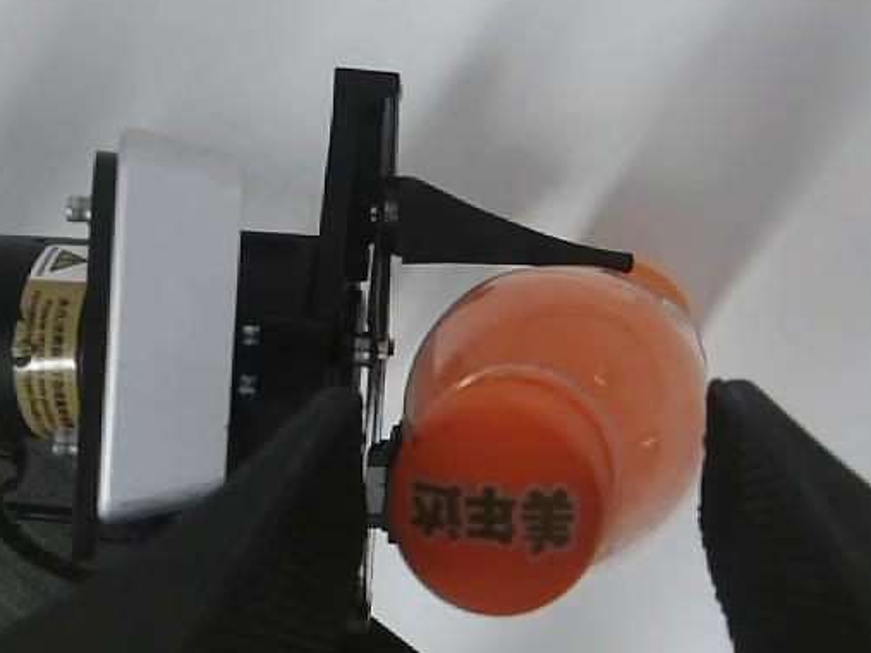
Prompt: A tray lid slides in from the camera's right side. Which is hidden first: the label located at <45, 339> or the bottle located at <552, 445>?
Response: The bottle.

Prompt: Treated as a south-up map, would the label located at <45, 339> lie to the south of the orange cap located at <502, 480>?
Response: Yes.

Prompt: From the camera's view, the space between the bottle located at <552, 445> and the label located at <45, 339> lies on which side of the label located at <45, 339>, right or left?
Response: Right.

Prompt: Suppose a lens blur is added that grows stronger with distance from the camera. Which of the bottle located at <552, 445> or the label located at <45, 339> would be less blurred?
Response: The bottle.

